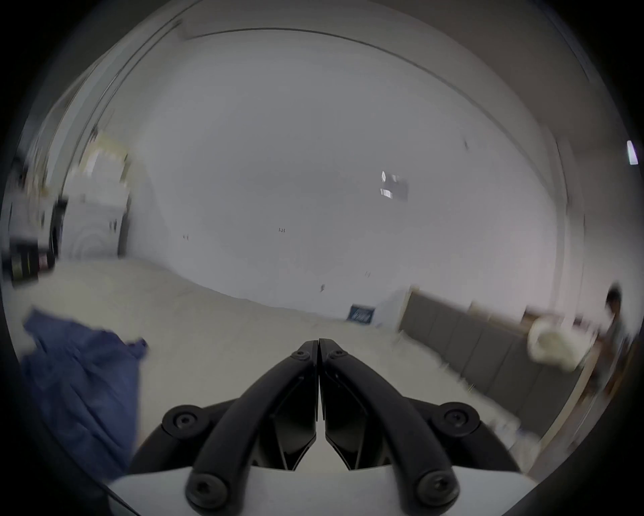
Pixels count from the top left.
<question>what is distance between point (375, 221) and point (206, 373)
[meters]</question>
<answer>1.204 m</answer>
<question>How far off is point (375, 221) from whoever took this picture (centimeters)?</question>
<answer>122.9 cm</answer>
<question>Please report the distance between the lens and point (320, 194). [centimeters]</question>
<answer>117.3 cm</answer>
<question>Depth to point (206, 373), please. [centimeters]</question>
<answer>38.2 cm</answer>
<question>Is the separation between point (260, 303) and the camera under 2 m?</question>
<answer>yes</answer>
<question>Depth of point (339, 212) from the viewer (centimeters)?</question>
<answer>119.5 cm</answer>
